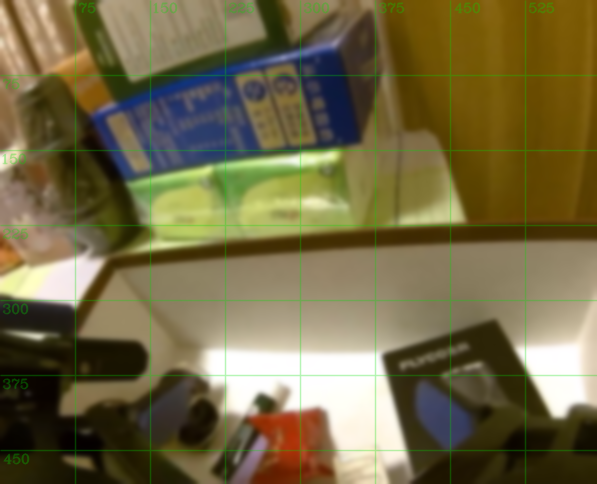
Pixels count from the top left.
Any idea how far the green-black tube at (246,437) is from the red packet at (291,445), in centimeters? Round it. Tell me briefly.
About 4 centimeters.
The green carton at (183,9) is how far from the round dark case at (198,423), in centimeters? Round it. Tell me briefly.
approx 33 centimeters
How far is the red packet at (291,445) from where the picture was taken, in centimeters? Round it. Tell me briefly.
That's 22 centimeters.
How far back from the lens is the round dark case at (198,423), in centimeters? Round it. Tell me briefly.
The depth is 24 centimeters.
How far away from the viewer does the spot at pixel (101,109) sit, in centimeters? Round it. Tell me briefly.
About 38 centimeters.
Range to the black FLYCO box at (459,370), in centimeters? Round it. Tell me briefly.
Close to 20 centimeters.
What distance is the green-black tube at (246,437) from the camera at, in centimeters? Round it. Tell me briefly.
Around 24 centimeters.
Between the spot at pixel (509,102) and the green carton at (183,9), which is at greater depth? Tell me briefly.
The spot at pixel (509,102) is further.
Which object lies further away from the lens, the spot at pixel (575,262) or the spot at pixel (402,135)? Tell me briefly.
The farther one is the spot at pixel (402,135).
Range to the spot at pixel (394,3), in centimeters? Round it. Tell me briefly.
The depth is 43 centimeters.
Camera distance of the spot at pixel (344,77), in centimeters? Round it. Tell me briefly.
Roughly 30 centimeters.
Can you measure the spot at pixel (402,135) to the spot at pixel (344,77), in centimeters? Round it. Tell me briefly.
It comes to 25 centimeters.
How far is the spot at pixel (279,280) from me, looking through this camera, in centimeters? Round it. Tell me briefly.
Estimated at 25 centimeters.
